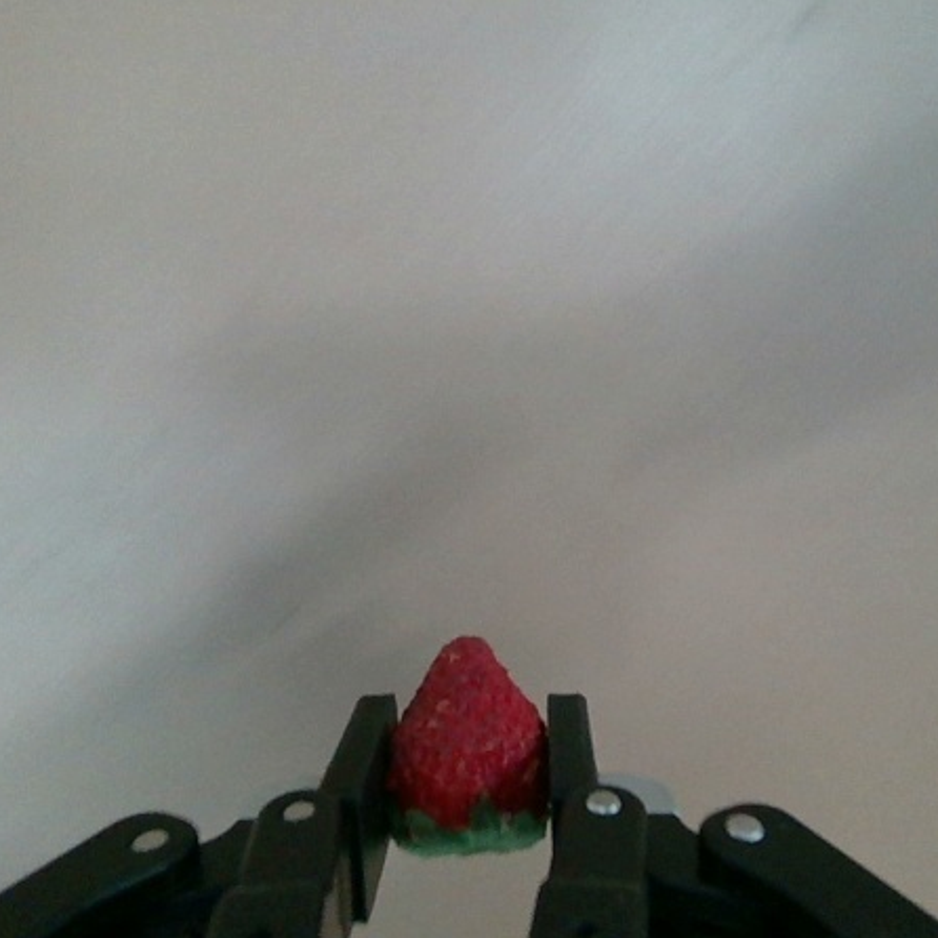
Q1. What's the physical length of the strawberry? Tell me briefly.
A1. It comes to about 0.037 m.

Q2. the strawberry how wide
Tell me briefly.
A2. roughly 0.026 m

